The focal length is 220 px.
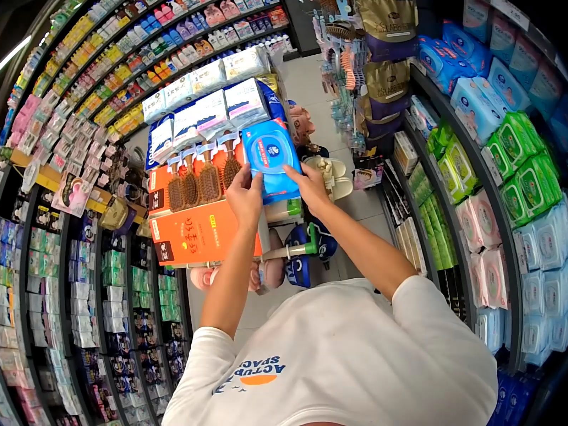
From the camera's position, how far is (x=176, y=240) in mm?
596

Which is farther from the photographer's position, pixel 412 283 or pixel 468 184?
pixel 468 184

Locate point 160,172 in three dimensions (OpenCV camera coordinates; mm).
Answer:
(-412, -140, 641)

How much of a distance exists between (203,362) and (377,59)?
0.81 meters

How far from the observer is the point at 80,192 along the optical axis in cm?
78.9

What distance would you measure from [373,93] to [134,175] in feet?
5.26

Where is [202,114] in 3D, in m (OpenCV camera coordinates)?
(-0.227, -0.287, 0.549)

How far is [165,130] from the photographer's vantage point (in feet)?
1.96

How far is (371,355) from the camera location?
202mm

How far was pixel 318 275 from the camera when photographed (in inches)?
54.62

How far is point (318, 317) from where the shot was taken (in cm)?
35.0

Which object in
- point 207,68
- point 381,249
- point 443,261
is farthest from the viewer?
point 443,261

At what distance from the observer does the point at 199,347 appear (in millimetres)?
289

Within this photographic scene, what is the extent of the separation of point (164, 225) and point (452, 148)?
3.161 ft

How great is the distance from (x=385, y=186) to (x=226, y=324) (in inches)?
50.28

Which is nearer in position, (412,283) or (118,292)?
(412,283)

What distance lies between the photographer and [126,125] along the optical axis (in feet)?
8.33

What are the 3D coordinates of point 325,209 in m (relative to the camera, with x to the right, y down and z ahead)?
(0.080, -0.007, 0.416)

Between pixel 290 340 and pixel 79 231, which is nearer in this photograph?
pixel 290 340

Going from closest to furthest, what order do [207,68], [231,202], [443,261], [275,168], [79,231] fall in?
[231,202], [275,168], [207,68], [443,261], [79,231]

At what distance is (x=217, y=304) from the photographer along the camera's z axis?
36.4 cm

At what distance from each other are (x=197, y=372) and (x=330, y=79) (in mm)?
1246

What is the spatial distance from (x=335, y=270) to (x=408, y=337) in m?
1.24
